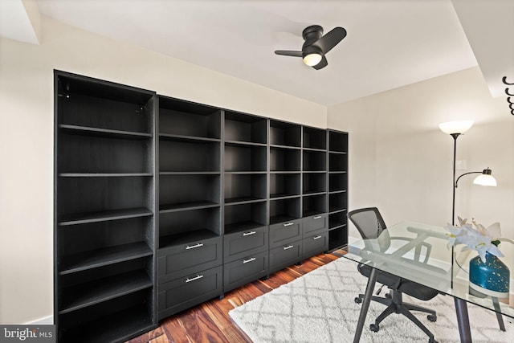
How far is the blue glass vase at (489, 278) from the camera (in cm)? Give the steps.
Edges: (489, 253), (489, 296)
Actual size ≈ 26.1 cm
Apparent size = 296 − 253 = 43 px
Focal length ≈ 210 px
Distance from the camera = focal length × actual size ÷ apparent size = 210 × 26.1 ÷ 43 = 127.5 cm
